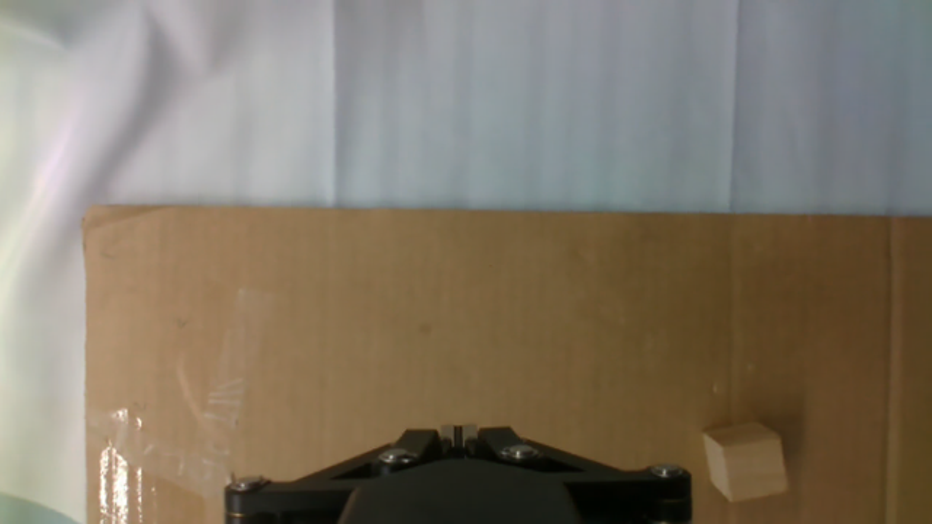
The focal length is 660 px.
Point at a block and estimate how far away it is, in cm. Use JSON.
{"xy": [744, 460], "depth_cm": 33.8}
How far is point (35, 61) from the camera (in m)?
0.348
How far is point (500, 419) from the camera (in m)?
0.355
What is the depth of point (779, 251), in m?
0.355
